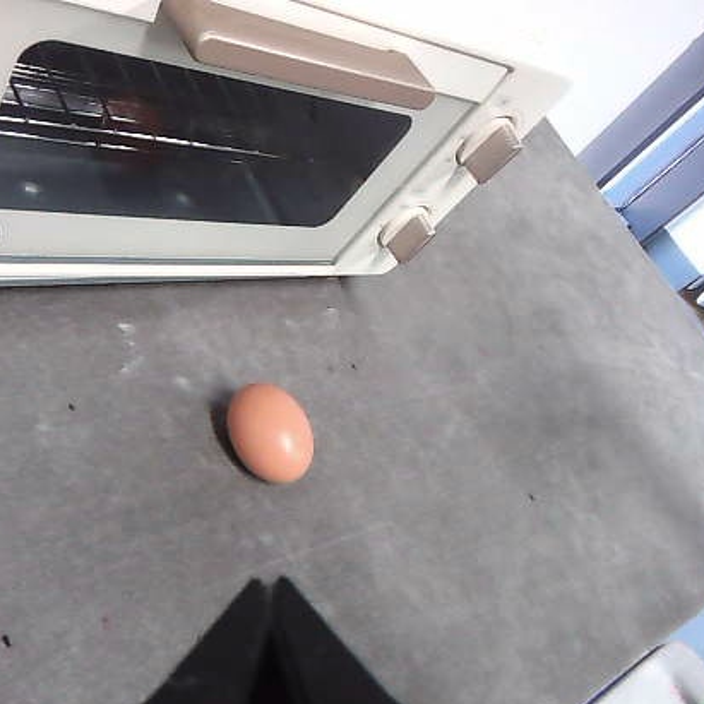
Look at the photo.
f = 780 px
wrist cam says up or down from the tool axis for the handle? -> up
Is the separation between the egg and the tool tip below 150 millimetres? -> No
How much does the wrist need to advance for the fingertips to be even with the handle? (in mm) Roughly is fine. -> 196
